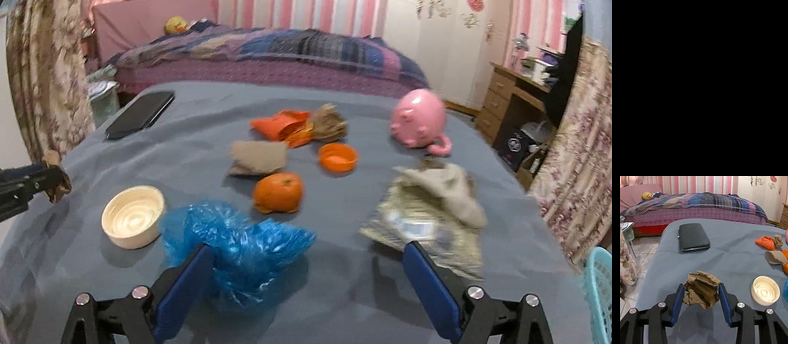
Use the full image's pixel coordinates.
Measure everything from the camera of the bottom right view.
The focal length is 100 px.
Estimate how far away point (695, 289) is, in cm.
12.1
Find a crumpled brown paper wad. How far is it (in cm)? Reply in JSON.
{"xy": [704, 281], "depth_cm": 11.8}
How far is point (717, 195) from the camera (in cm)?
142.8
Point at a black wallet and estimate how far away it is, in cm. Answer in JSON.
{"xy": [693, 237], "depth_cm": 28.1}
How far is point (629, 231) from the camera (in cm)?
69.3
